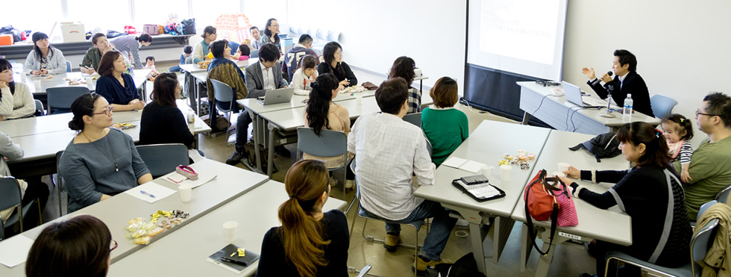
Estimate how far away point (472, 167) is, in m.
3.213
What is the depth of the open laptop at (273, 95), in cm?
478.9
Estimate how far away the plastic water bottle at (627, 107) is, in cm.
440.2
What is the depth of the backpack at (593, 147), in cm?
340.4
